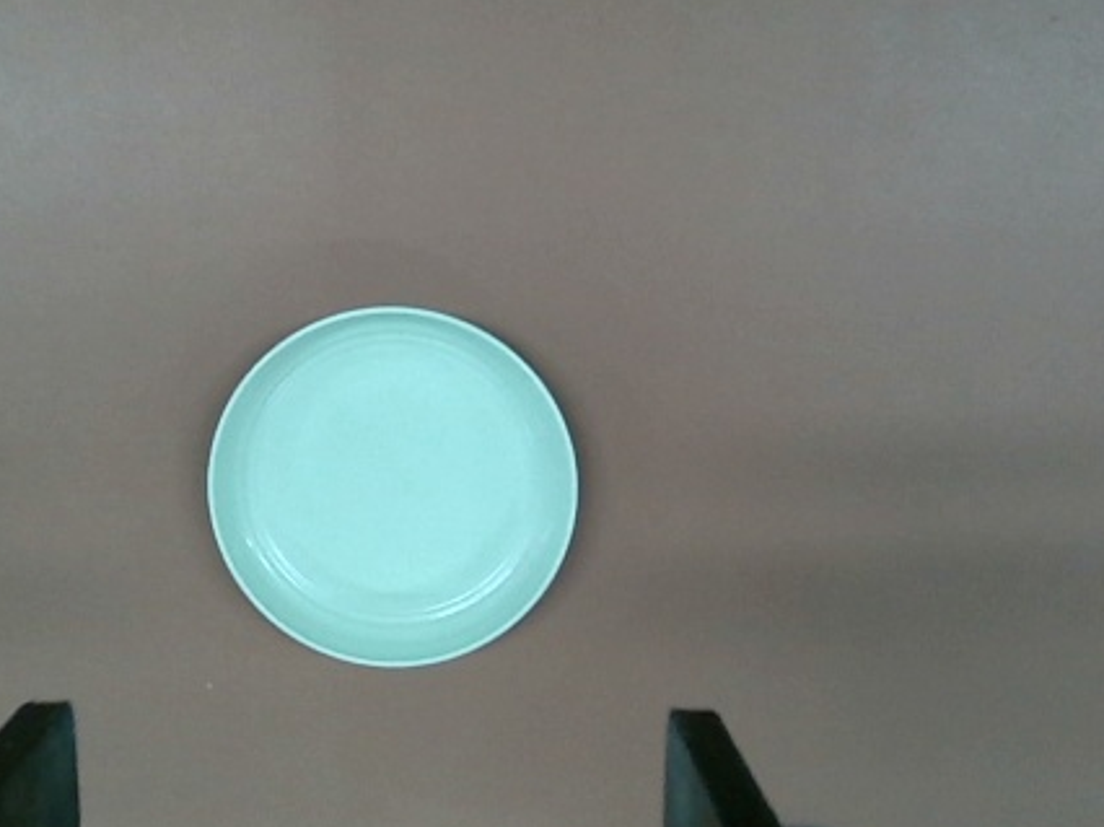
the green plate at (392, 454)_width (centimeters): 20
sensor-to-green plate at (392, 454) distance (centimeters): 56
